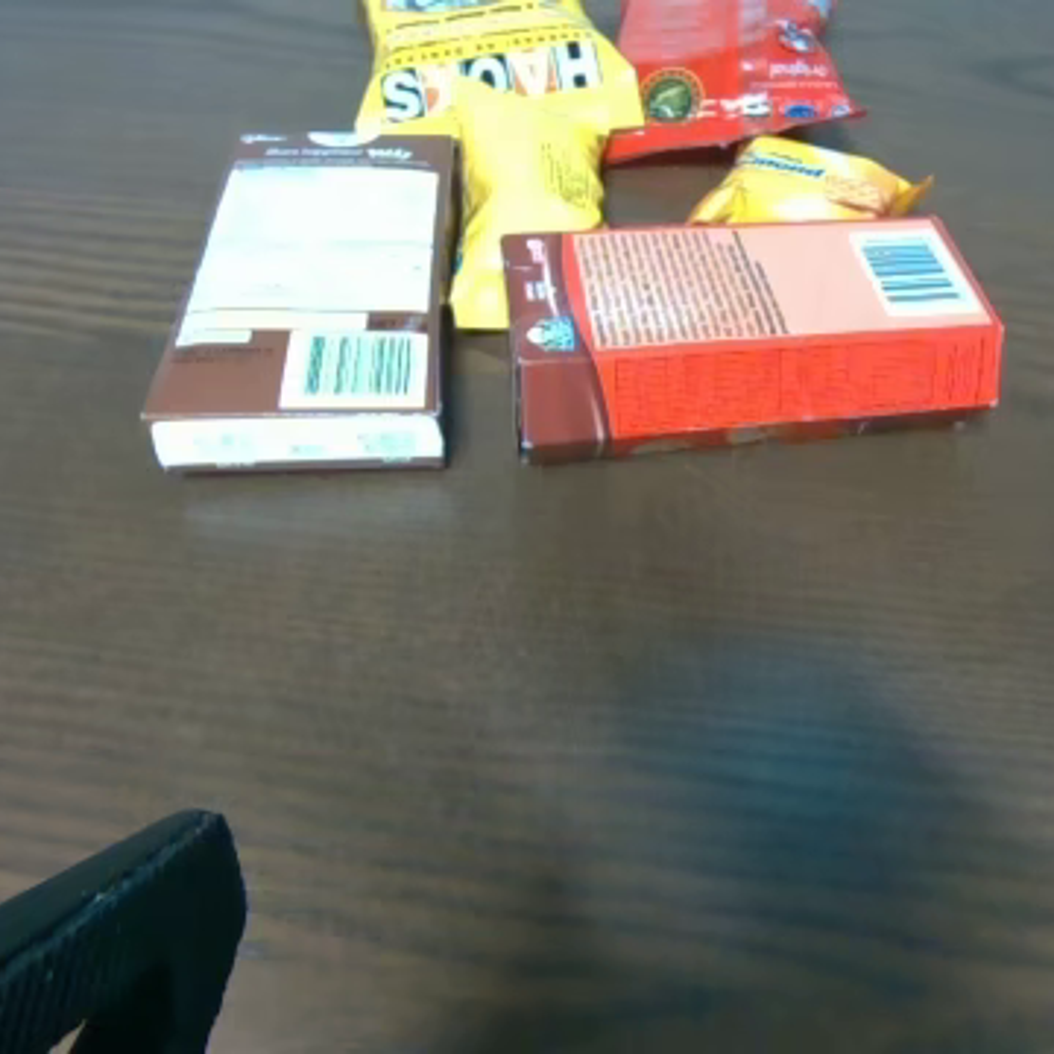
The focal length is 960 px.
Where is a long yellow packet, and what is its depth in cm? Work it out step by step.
Position in the image: (522, 45)
Endpoints: (373, 67), (628, 67)
Apparent span = 628 - 373 = 255 px
True span: about 10.1 cm
Depth = focal length * true span / apparent span = 960 * 10.1 / 255 = 38.0 cm
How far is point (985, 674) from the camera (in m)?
0.248
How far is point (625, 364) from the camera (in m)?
0.252
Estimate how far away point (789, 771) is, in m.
0.227
